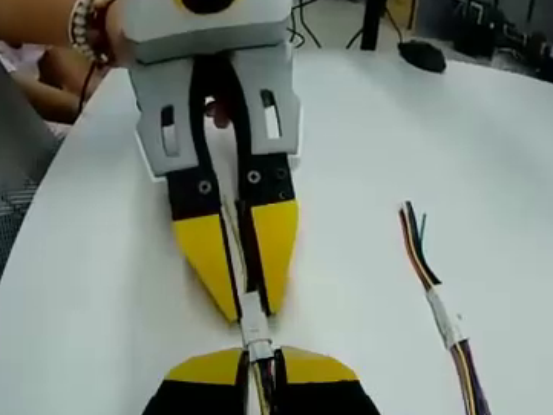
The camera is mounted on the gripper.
When you look at this photo, can you tell me which of the two, the white connector seen at [253, 334] or point [69, 81], is positioned farther away from the camera that took it? Tell me briefly. That would be point [69, 81].
camera-to-point [471, 118] minus camera-to-point [342, 330]? (Unit: inches) Tell me briefly. My estimate is 7.1 in.
How far from the camera would you say point [74, 80] is? (Unit: inches) Tell me briefly. Maybe 22.1 in.
Compute the depth of point [487, 210] in camera coordinates. (Unit: inches) Tell me briefly. Somewhere near 8.3 in.
Identify whichever of point [391, 31] and point [374, 331] lies farther from the camera. Tell me briefly. I think point [391, 31].
